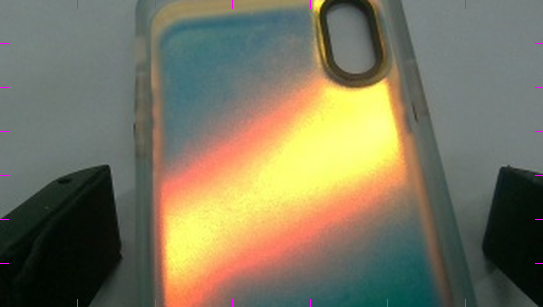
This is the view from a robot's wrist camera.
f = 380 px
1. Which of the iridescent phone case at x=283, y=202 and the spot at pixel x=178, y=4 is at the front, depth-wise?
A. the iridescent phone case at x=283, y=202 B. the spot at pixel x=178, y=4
A
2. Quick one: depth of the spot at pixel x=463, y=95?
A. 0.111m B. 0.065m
A
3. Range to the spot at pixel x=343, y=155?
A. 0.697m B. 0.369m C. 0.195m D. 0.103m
D
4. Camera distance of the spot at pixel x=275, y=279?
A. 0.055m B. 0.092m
B
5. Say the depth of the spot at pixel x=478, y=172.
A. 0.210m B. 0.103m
B
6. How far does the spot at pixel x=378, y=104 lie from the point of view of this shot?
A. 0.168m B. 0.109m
B
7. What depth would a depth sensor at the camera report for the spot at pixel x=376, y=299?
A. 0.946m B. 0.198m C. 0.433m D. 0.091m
D
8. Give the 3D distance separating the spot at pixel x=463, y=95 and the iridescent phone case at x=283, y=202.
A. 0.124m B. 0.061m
B
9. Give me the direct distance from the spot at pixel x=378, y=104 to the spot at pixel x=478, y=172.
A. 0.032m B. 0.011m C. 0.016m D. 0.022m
A
